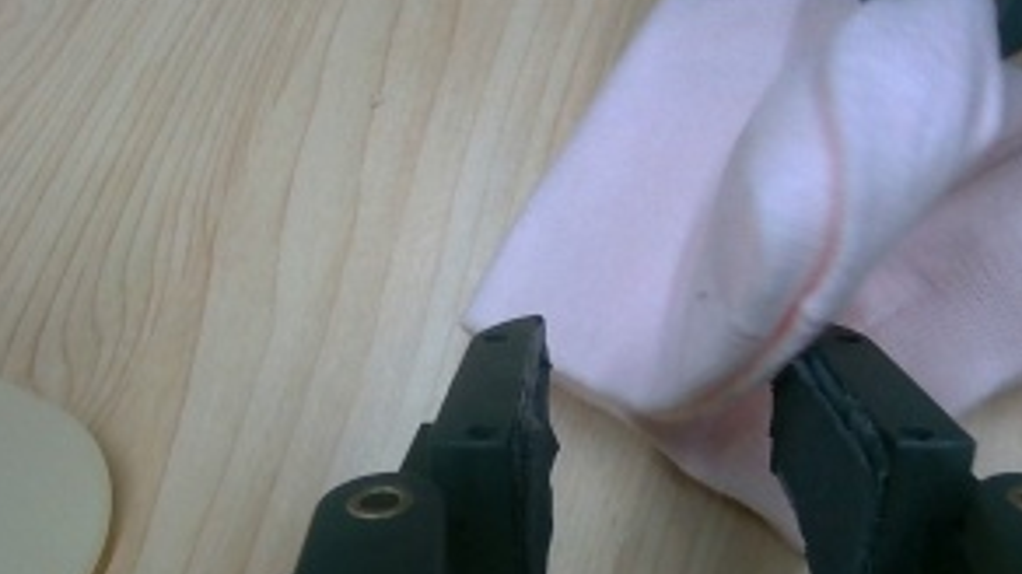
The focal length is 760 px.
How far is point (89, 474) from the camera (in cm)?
13.8
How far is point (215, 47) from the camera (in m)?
0.188
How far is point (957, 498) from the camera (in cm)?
7.3
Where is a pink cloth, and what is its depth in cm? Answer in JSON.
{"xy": [824, 173], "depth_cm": 8.1}
